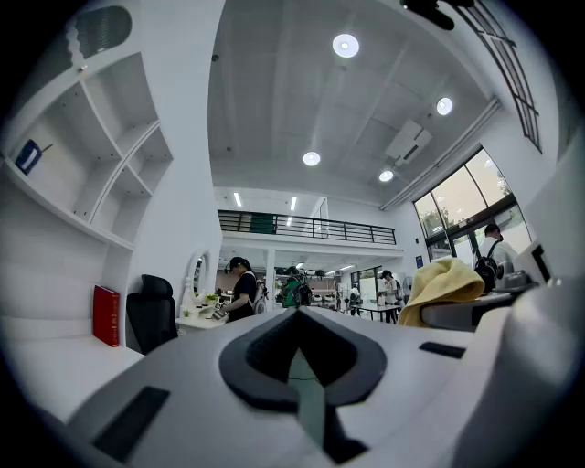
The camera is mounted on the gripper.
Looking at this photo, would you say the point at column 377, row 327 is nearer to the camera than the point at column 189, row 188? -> Yes.
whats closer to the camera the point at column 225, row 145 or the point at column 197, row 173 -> point at column 197, row 173
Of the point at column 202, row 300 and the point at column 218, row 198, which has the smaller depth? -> point at column 202, row 300
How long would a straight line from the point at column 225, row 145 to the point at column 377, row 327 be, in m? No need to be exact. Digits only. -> 5.5
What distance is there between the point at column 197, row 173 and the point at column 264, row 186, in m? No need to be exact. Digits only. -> 3.6
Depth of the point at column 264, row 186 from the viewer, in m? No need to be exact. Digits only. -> 4.8
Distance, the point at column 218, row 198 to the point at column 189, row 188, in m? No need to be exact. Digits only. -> 4.5
